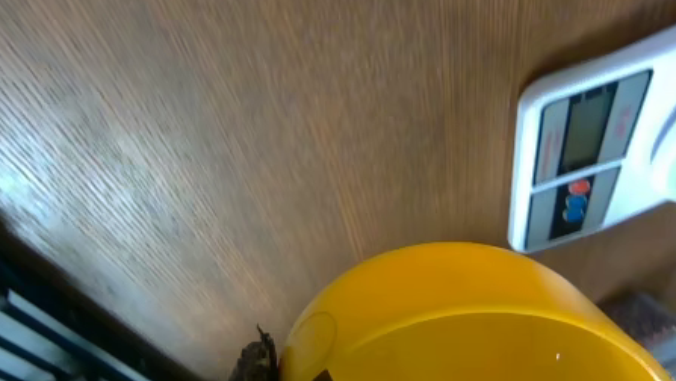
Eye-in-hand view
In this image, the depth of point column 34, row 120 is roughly 17.7 cm.
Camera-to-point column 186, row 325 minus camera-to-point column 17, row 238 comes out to 9.7 cm.
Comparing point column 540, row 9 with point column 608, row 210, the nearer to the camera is point column 540, row 9.
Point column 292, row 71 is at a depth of 20.6 cm.
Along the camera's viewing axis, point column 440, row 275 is 8.8 cm out.
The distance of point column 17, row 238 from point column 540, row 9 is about 26.2 cm.
